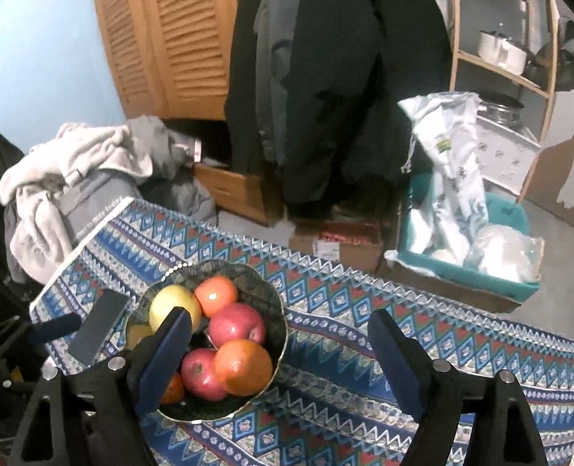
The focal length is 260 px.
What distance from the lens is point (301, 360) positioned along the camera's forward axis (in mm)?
293

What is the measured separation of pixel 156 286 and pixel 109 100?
1.048 m

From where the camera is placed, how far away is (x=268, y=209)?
0.922 m

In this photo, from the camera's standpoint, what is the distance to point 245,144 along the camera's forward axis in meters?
0.624

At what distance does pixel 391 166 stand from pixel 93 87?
120.6cm

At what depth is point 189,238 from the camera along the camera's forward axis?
1.521 ft

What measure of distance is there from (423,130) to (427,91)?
0.134 meters

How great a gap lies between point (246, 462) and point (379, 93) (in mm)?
634

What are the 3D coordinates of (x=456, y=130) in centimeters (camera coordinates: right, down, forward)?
(35.3, -21.7, 42.2)

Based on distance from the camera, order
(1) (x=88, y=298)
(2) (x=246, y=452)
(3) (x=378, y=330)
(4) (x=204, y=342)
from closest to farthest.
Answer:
(3) (x=378, y=330)
(2) (x=246, y=452)
(4) (x=204, y=342)
(1) (x=88, y=298)

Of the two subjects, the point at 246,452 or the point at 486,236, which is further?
the point at 486,236

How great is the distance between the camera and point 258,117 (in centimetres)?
55.7

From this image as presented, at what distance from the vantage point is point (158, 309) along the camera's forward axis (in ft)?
0.921

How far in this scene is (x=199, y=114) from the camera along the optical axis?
0.749 metres

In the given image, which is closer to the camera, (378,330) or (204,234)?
(378,330)

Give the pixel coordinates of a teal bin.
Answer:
(515, 287)

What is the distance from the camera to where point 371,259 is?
2.279ft

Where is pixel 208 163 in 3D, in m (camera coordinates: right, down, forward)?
(-0.312, -0.281, 0.976)
